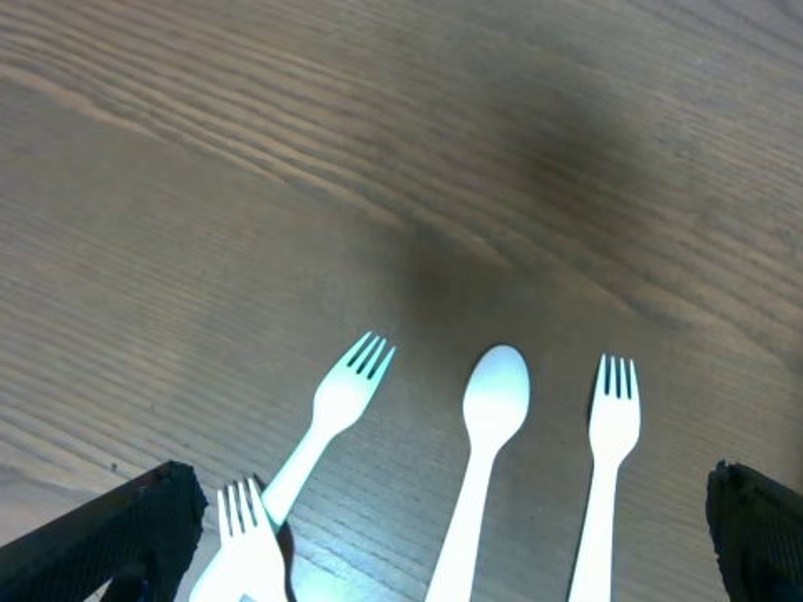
Operator: Along the approach axis only, how far from the fingertips to the white spoon (inches)? Digits only.
Robot: 6.5
Operator: Ignoring left-right and up-down, how far ahead of the fingers along the approach axis is the fork seen at column 618, row 410 (inches)? Digits only.
Robot: 6.2
Operator: Which way should the end effector shift to line up with the white spoon, left or right?
Robot: right
Operator: To get my fingers lined up with the fork seen at column 618, row 410, which way and how far do I move sideways (inches)? Digits only. Count left as positive.
Robot: -3.5
